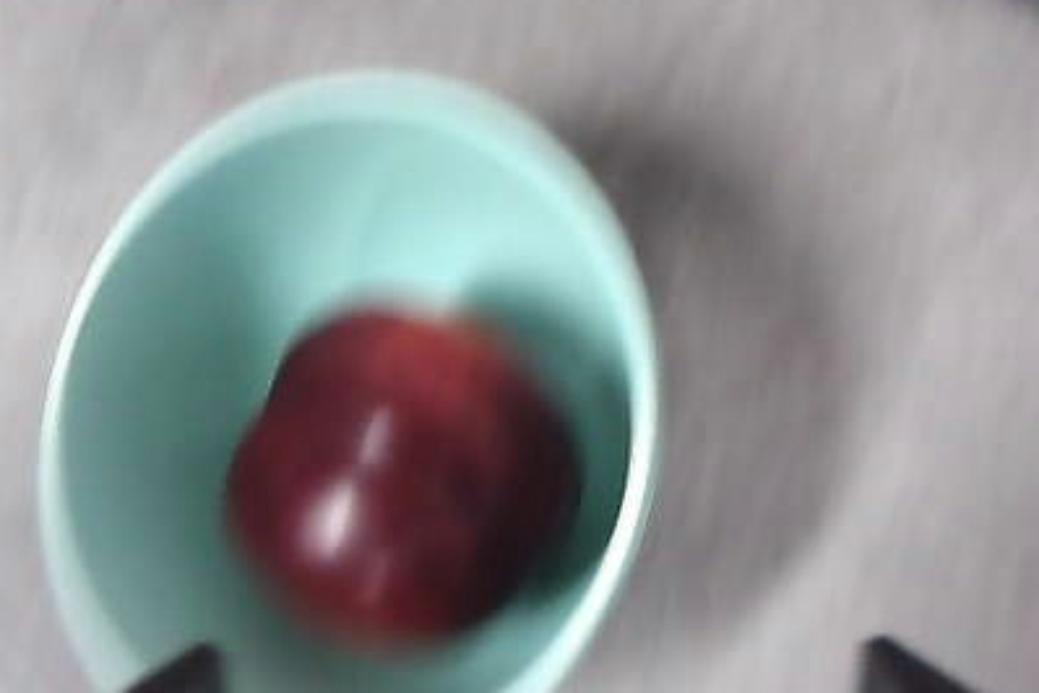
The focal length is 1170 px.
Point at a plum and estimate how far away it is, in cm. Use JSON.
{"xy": [402, 475], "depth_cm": 19.8}
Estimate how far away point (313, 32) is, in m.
0.283
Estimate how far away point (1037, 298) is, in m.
0.218
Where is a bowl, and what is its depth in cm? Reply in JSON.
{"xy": [105, 376], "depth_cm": 22.5}
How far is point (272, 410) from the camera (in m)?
0.209
